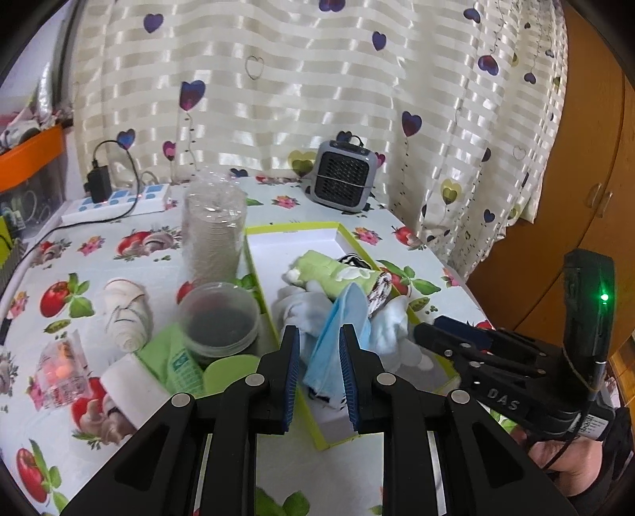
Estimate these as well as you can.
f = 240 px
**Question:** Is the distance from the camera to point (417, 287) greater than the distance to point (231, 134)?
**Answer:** no

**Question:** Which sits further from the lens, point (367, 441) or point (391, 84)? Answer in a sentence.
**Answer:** Point (391, 84) lies farther out.

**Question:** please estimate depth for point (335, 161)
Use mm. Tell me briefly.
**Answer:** Somewhere near 429 mm.

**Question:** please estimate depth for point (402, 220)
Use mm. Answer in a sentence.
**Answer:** It's 658 mm away.

